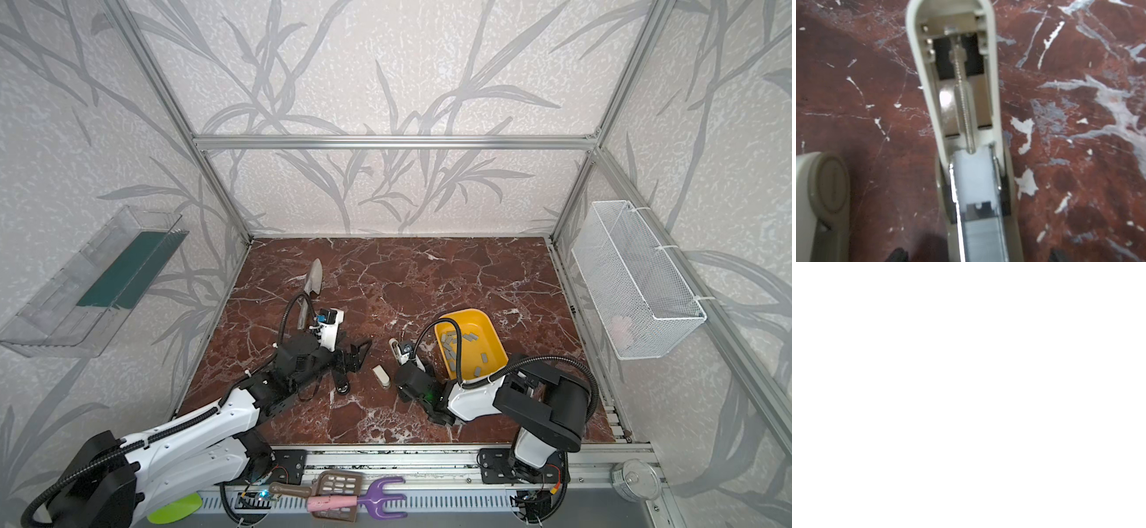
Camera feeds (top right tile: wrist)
Of the pair the spot at pixel (x=1062, y=239) and the spot at pixel (x=888, y=131), the one farther out is the spot at pixel (x=888, y=131).
Looking through the camera, the spot at pixel (x=1004, y=32) is about 13.8cm away.
The camera is separated from the spot at pixel (x=1136, y=115) by 11.7cm.
The vector from the spot at pixel (x=1004, y=32) to the spot at pixel (x=1116, y=180) has a length of 8.8cm.
From where the picture was taken, the spot at pixel (x=897, y=38) is about 14.2cm away.
The straight-line distance between the spot at pixel (x=1136, y=115) and the spot at pixel (x=897, y=38) is 12.8cm.
